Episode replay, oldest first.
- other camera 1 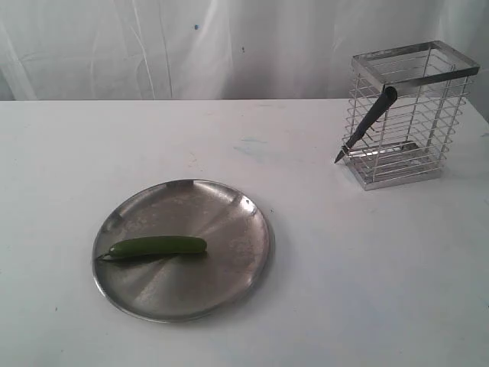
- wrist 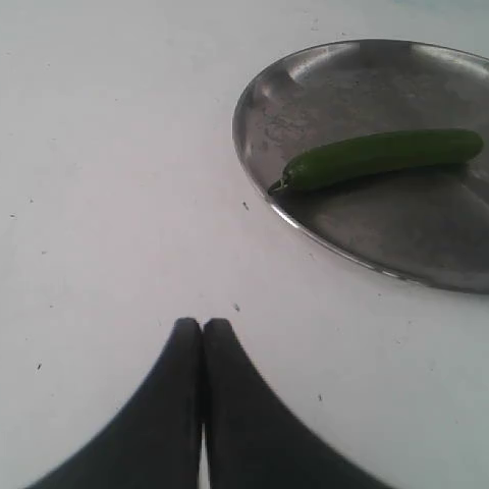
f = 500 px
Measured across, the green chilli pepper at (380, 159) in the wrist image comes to 2 cm.
